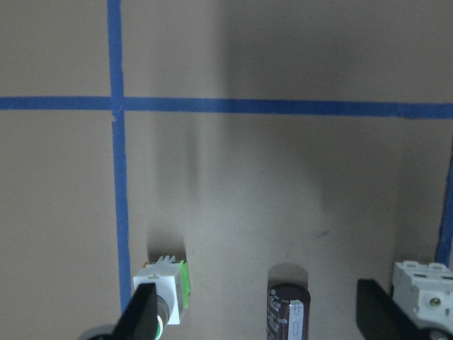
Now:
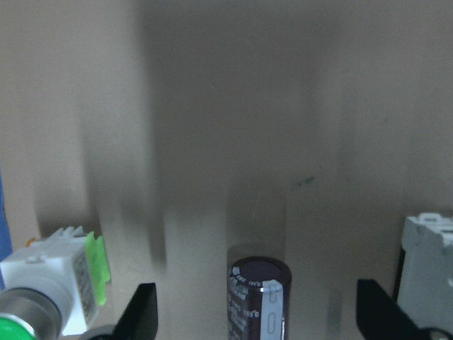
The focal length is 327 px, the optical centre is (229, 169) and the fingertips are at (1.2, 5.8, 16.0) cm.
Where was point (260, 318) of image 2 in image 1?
[288, 324]
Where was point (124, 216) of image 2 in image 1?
[202, 251]
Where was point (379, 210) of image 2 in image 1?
[374, 256]
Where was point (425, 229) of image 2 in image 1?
[403, 273]
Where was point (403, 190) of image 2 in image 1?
[392, 243]
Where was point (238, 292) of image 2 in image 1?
[274, 306]
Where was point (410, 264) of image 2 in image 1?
[396, 296]
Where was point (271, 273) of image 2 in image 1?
[296, 295]
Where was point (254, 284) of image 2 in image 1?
[285, 302]
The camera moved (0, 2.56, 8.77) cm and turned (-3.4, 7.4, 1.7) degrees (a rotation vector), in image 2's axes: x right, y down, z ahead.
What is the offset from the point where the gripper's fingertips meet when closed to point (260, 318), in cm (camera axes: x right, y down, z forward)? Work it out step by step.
Same point in image 1: (288, 324)
Lens distortion: small
Corrected for the turn = (288, 324) rotated by (3.4, -7.4, -1.7) degrees = (248, 298)
Shift in y = 298 - 318 = -20 px
Pixels from centre = 298 - 169 = 129 px
Depth = (focal length * move down - pixels from centre * move ahead) / shift = (327 * 2.56 - 129 * 8.77) / (-20) = (837.12 - 1131.33) / (-20) = -294.21 / (-20) = 14.7 cm
Right of the camera = (x - centre x) * depth / focal length = (260 - 229) * 14.7 / 327 = 1.4 cm
Down from the camera = (y - centre y) * depth / focal length = (318 - 169) * 14.7 / 327 = 6.7 cm
From the fingertips = (right, down, depth) - fingertips = (1.4, 6.7, 14.7) - (1.2, 5.8, 16.0) = (0.2, 0.9, -1.3) cm
If I closed now, would that point be between the fingertips? yes
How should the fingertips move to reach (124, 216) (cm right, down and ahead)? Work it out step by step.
Same point in image 1: (202, 251)
Lens distortion: small
Corrected for the turn = (202, 251) rotated by (3.4, -7.4, -1.7) degrees = (162, 233)
Shift in x = 162 - 124 = 38 px
Pixels from centre = 162 - 229 = -67 px
Depth = (focal length * move right - pixels from centre * move ahead) / shift = (327 * 0 - (-67) * 8.77) / 38 = (0 - (-587.59)) / 38 = 587.59 / 38 = 15.5 cm
Right of the camera = (x - centre x) * depth / focal length = (124 - 229) * 15.5 / 327 = -5.0 cm
Down from the camera = (y - centre y) * depth / focal length = (216 - 169) * 15.5 / 327 = 2.2 cm
From the fingertips = (right, down, depth) - fingertips = (-5.0, 2.2, 15.5) - (1.2, 5.8, 16.0) = (-6.2, -3.6, -0.5) cm
If I closed now, would that point be between the fingertips? no
